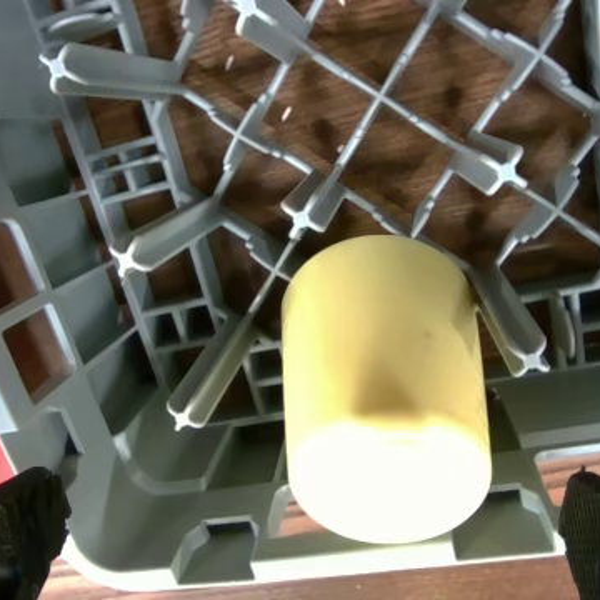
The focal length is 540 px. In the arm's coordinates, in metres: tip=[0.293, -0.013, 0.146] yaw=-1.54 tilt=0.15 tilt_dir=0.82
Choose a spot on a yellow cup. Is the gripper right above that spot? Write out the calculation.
Yellow cup: at (387, 425)
Spot straight below the gripper: (334, 348)
Offset right in the picture ~ 0.016 m
Offset up in the picture ~ -0.014 m
Picture right, in the arm's axes = (cos(yaw), sin(yaw)) = (cos(-1.54), sin(-1.54)) = (0.031, -1.000)
Picture up, in the arm's axes = (-sin(yaw), cos(yaw)) = (1.000, 0.031)
Move = offset right * picture right + offset up * picture up = 0.016 * (0.031, -1.000) + (-0.014) * (1.000, 0.031) = (-0.014, -0.016) m
Goal = tip + move = (0.293, -0.013) + (-0.014, -0.016) = (0.279, -0.029) m
Distance to move = sqrt((-0.014)**2 + (-0.016)**2) = 0.021 m
Lined up (within 0.02 m)? 0.021 >= 0.02, so no
